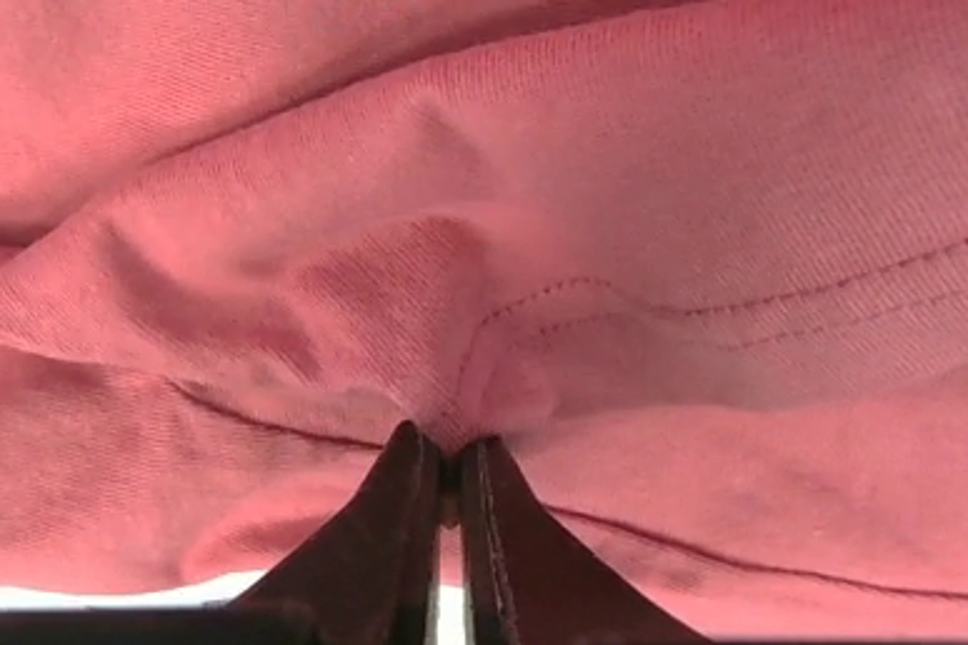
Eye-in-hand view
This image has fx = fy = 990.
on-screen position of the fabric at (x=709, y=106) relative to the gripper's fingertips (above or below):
above
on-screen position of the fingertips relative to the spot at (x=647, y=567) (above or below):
above
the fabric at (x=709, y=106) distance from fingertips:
7.0 cm
